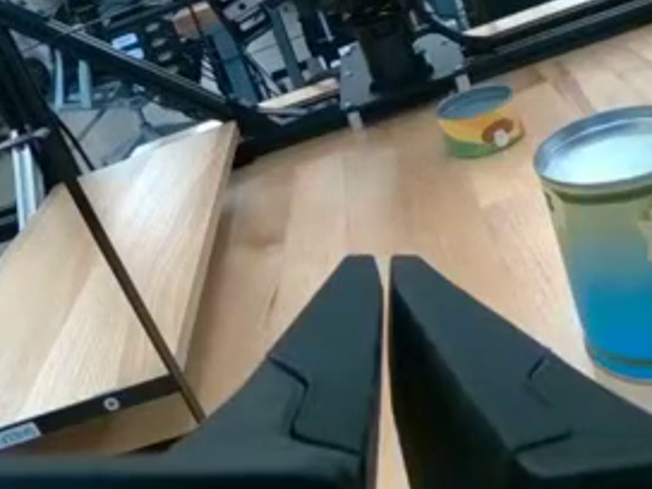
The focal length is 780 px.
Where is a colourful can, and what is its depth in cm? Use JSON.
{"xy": [478, 125], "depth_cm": 58.0}
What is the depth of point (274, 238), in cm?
58.6
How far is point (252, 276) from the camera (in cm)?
54.5
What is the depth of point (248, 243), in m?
0.60
